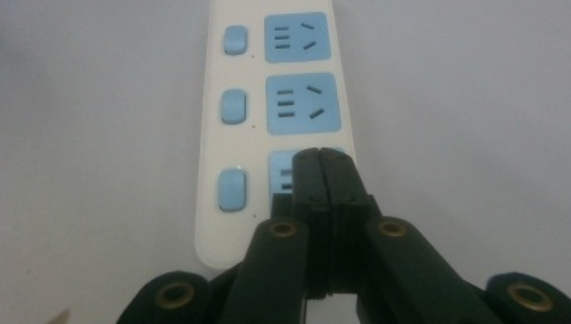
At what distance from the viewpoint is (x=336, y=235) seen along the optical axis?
0.079 metres

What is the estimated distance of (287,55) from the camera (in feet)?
0.564

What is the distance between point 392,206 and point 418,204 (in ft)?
0.044

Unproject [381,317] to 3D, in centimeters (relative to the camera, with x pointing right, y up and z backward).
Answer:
(1.9, -3.0, -6.4)

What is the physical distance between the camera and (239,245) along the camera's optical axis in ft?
0.448

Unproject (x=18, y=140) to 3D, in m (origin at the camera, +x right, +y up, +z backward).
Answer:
(-0.154, 0.012, -0.192)

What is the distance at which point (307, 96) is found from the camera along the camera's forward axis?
0.161 meters

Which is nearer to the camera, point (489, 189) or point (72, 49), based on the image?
point (489, 189)

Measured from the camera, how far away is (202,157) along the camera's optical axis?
15.3 centimetres

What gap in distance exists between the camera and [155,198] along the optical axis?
17.5 cm

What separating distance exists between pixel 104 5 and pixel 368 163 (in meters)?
0.214

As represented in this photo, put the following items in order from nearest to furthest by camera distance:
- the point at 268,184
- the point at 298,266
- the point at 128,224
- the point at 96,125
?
the point at 298,266 < the point at 268,184 < the point at 128,224 < the point at 96,125

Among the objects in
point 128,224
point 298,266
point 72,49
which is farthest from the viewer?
point 72,49

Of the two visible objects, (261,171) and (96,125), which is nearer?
(261,171)

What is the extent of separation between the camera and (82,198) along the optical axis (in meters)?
0.177

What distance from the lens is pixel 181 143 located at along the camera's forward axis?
18.8 cm

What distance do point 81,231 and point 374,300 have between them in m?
0.159

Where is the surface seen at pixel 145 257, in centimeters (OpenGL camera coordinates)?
(-6.9, -4.7, -16.4)

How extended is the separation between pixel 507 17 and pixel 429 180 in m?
0.137

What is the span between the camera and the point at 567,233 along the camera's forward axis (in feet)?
0.533

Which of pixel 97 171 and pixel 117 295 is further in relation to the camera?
pixel 97 171

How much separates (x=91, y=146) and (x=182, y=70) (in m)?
0.070

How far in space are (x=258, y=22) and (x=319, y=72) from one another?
48 mm
